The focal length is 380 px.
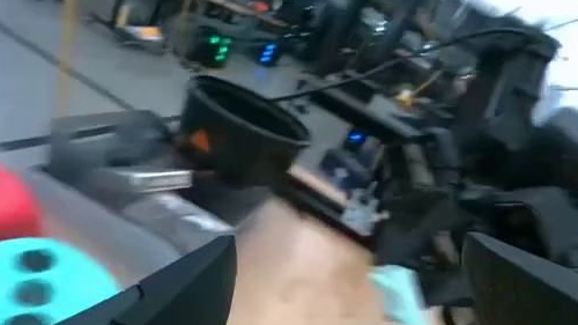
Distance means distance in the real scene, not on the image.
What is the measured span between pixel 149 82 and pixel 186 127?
307.9cm

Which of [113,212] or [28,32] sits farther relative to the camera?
[28,32]

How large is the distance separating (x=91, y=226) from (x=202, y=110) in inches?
7.69

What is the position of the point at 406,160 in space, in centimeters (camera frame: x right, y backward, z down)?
(9.7, -30.3, -0.2)

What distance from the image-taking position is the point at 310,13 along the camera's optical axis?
16.879 feet

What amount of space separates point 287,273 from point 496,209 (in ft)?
0.856

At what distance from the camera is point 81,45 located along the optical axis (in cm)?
328.6

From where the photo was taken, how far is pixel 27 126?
76.85 inches

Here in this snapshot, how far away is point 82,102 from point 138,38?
160.2cm

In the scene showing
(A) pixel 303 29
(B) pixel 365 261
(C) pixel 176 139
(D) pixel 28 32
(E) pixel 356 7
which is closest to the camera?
(C) pixel 176 139

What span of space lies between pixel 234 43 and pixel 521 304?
531.0 cm

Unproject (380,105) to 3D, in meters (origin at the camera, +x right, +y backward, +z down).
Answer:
(0.263, -1.062, -0.161)

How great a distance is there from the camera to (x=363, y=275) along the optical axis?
1.719ft

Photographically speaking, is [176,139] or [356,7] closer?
[176,139]

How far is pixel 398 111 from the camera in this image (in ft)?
3.578

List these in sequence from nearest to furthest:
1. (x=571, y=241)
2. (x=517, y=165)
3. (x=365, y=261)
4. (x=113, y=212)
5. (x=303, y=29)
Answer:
(x=571, y=241) < (x=517, y=165) < (x=113, y=212) < (x=365, y=261) < (x=303, y=29)

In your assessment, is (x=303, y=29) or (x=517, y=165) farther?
(x=303, y=29)

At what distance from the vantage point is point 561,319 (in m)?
0.065

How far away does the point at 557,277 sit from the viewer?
71 mm

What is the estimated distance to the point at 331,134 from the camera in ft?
12.555

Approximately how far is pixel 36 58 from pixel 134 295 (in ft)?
10.609

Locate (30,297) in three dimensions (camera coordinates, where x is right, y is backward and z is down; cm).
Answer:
(-13.0, -19.3, 6.9)

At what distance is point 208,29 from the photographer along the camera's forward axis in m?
4.434
